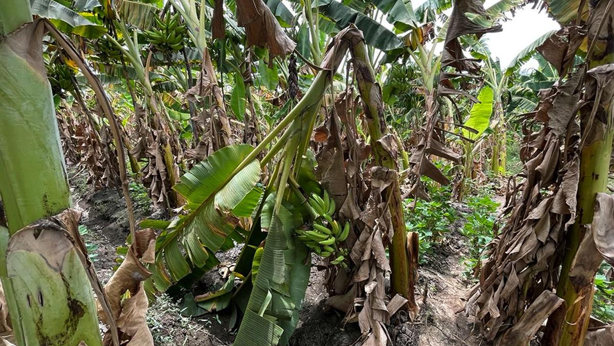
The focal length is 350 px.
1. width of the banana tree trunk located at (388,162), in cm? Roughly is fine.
14
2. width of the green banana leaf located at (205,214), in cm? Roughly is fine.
53
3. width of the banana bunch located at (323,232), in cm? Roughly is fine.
36
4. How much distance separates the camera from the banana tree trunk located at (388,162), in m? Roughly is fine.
2.30
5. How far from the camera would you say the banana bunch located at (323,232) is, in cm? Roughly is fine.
229
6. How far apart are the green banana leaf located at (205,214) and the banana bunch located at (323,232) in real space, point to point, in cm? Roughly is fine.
86
